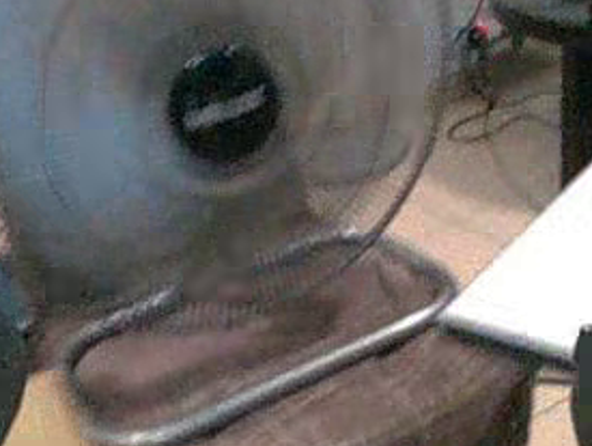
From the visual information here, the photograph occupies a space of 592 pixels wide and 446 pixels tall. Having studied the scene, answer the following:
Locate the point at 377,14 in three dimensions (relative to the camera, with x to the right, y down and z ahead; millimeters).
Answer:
(60, -156, 679)

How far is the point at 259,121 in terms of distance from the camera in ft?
2.195

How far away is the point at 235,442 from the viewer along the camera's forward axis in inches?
27.22

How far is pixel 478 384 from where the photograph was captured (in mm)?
736

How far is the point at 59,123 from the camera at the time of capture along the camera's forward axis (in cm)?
66.1

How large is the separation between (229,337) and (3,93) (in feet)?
0.965

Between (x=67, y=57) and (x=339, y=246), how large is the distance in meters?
0.297

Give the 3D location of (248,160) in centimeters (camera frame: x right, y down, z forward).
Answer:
(-3.7, -4.8, 69.0)

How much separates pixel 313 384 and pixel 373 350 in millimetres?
60

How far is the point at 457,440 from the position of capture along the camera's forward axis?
2.340ft

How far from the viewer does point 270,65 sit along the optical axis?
656mm

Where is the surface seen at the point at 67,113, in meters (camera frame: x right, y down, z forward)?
(-0.172, -0.082, 0.659)

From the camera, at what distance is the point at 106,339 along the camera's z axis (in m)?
0.817

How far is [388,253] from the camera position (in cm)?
85.3

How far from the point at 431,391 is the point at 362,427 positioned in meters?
0.069

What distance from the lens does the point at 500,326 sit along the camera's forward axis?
38.2 centimetres
